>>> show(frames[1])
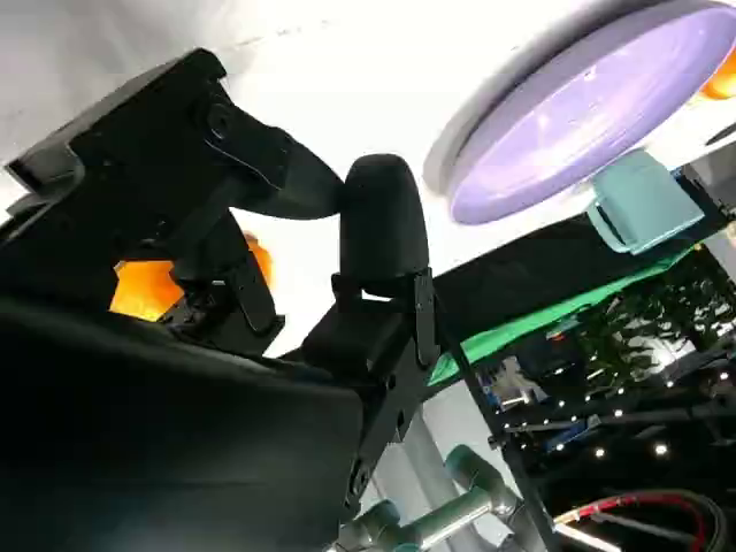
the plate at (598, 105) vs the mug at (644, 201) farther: mug
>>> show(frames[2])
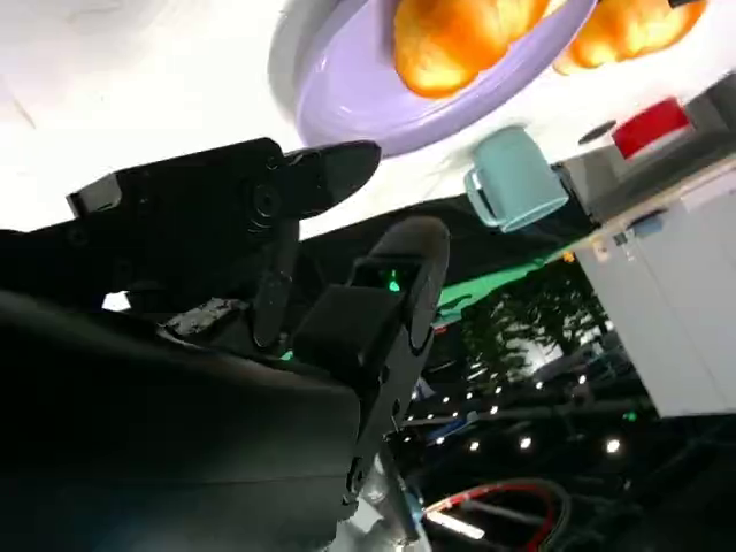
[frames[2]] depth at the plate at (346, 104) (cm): 29.8
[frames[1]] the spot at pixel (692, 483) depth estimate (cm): 425.0
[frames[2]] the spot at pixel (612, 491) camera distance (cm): 418.4
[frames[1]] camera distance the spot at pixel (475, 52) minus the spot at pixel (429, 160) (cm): -6.9
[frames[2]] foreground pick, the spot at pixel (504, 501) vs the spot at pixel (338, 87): spot at pixel (338, 87)
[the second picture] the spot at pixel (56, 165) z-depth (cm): 24.3
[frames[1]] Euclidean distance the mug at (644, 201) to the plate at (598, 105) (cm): 20.7
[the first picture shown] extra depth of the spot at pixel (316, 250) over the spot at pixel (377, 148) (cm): 8.6
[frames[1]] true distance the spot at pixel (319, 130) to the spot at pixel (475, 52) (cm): 8.1
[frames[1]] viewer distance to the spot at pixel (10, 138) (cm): 14.9
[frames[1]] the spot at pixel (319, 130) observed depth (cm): 21.3
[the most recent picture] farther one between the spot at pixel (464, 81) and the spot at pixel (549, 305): spot at pixel (549, 305)
